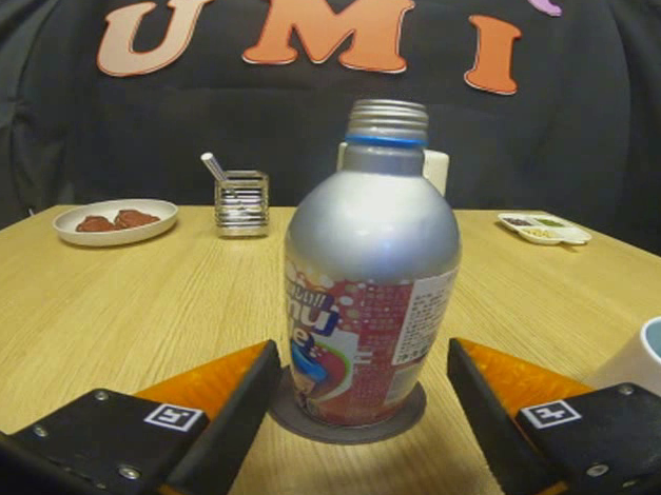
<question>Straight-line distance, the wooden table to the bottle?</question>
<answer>24.1 centimetres</answer>
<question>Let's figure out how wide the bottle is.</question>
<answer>5.4 centimetres</answer>
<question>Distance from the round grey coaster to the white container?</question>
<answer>34.5 centimetres</answer>
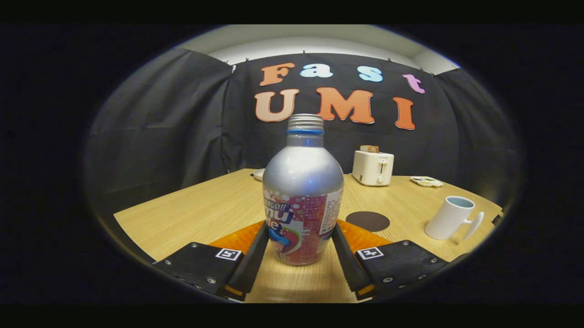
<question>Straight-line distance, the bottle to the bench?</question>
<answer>26.6 centimetres</answer>
